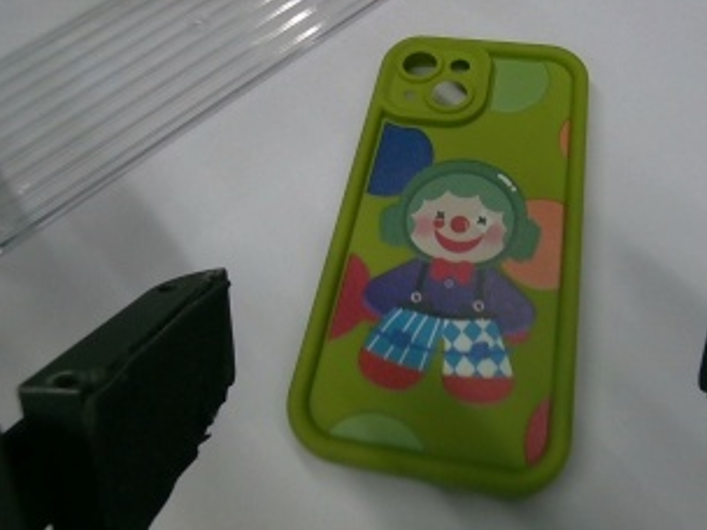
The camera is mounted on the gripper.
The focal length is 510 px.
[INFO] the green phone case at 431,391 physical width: 7.4 cm
